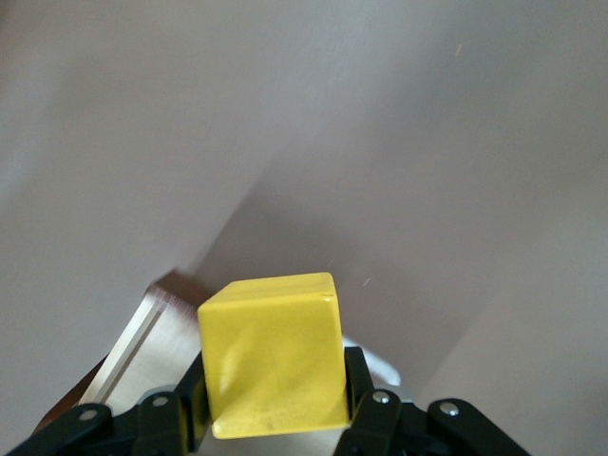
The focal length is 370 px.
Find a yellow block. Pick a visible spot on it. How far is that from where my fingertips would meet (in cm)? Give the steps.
Where the fingertips would meet: at (282, 363), depth ~ 16.4 cm
Yellow block: at (271, 334), depth ~ 12.7 cm
Ahead = object depth - fingertip depth = 12.7 - 16.4 = -3.7 cm
Right of the fingertips ~ -0.1 cm
Down from the fingertips ~ -2.3 cm
Distance = sqrt(ahead**2 + right**2 + down**2) = sqrt((-3.7)**2 + (-0.1)**2 + (-2.3)**2) = 4.4 cm
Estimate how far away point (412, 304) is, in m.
0.49
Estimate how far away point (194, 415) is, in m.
0.12
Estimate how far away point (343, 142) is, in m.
0.46
